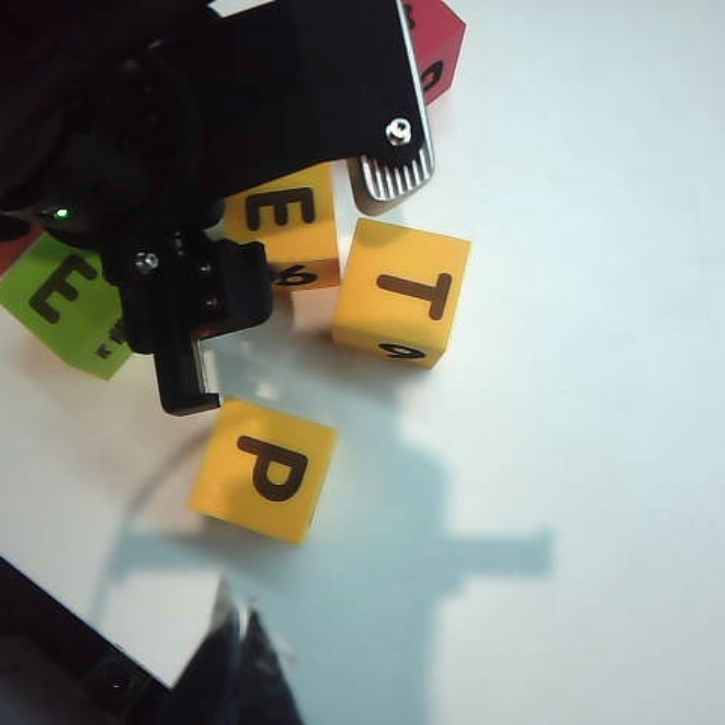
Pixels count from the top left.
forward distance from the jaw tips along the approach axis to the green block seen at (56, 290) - 0.213 m.
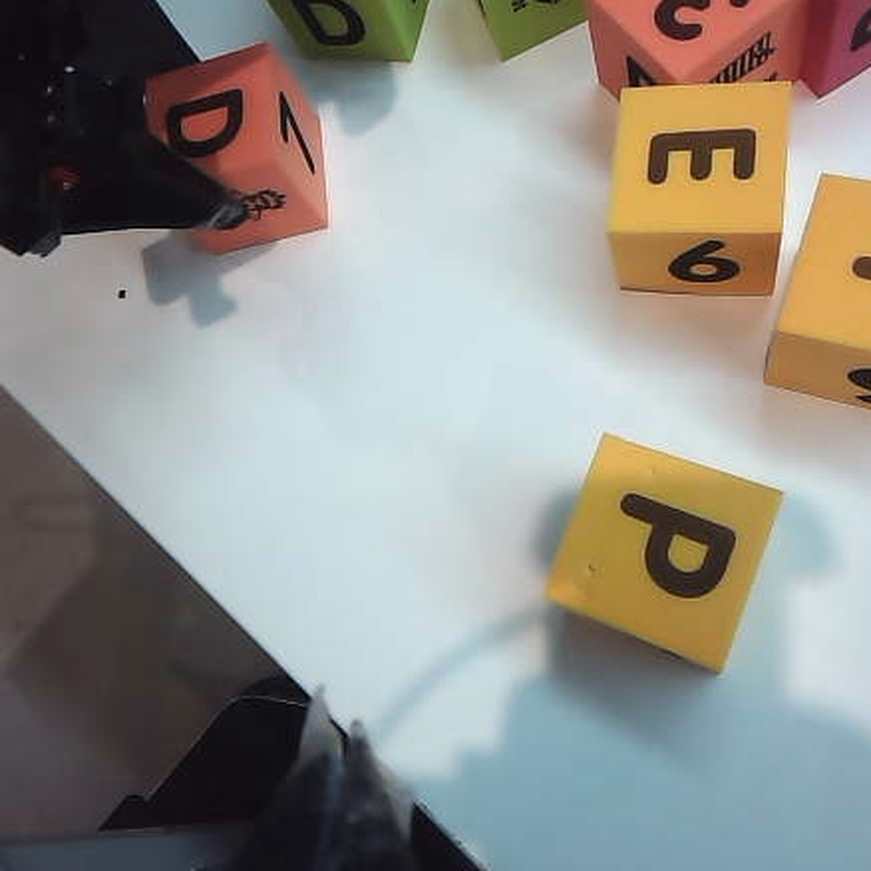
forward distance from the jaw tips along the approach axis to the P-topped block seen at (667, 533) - 0.131 m.
